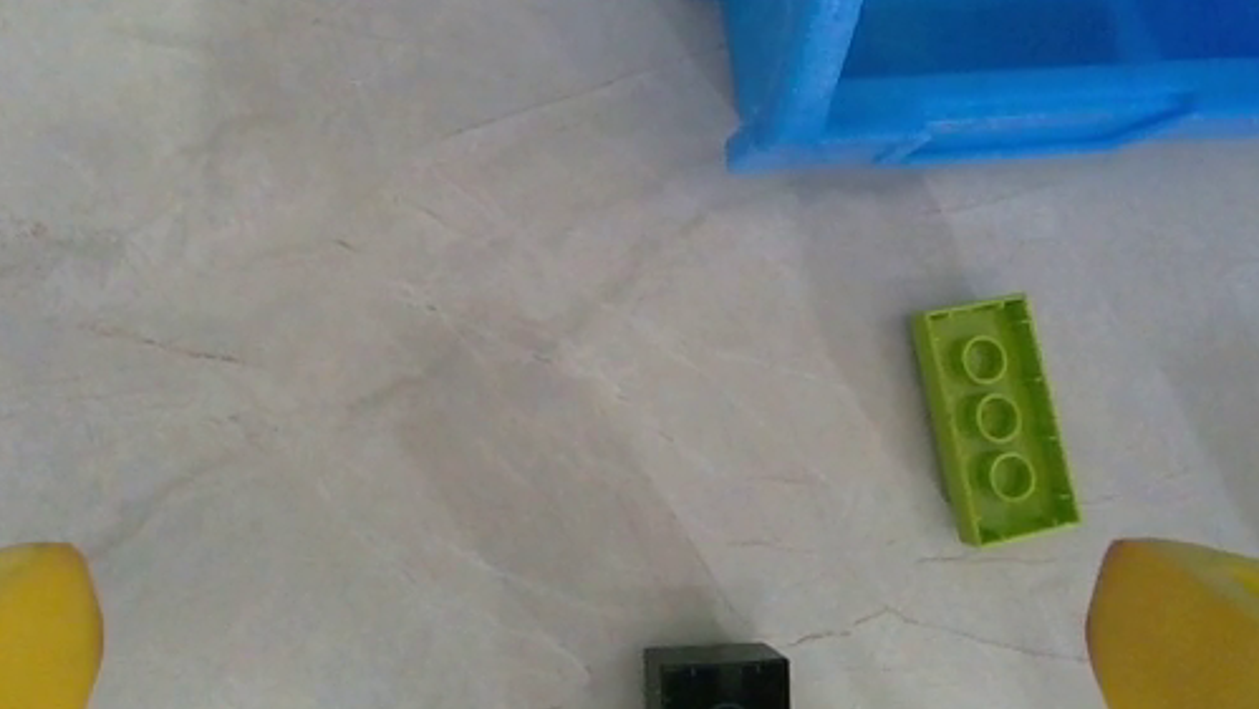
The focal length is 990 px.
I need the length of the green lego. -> 6.3 centimetres
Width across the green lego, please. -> 3.4 centimetres
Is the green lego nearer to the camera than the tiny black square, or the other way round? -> the tiny black square
